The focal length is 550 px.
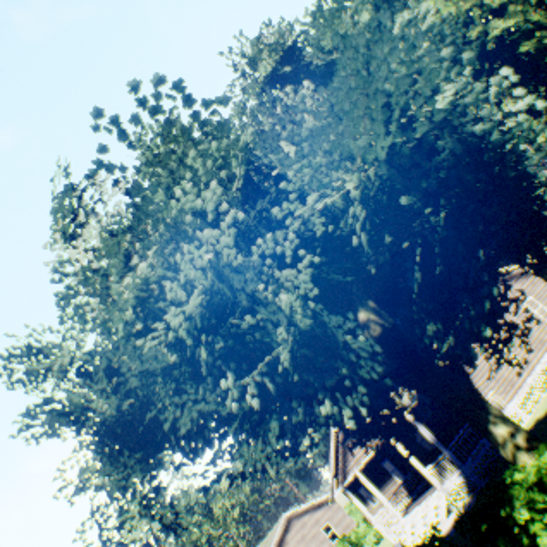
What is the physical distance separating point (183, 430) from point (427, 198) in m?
6.46

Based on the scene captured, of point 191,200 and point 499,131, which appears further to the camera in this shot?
point 191,200

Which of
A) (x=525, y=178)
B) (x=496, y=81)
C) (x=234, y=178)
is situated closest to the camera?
(x=496, y=81)

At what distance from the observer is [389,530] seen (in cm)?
3493

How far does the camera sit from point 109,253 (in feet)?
37.6

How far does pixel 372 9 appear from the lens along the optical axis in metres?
48.5

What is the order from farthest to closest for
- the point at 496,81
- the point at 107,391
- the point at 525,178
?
the point at 107,391 > the point at 525,178 > the point at 496,81

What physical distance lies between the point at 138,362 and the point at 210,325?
2.30m

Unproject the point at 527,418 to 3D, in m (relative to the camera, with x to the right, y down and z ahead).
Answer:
(12.67, 7.03, 30.62)

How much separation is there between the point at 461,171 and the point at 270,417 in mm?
5705

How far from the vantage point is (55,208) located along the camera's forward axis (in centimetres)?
1298

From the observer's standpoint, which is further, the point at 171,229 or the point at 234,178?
the point at 234,178

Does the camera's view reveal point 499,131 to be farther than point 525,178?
No

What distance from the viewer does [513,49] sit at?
41.9m

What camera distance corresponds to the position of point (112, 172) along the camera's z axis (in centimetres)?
1241

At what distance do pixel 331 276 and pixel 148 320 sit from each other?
3676mm

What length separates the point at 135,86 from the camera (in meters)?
10.9

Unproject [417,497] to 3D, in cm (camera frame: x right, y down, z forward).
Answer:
(832, 1298, 3618)

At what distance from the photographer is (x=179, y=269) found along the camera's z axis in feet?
31.7

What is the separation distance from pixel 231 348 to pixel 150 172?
3.85 metres

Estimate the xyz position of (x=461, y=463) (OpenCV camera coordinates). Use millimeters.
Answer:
(8582, 8532, 28171)

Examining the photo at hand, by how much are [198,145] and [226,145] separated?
1.06 metres

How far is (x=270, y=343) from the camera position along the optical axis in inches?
364
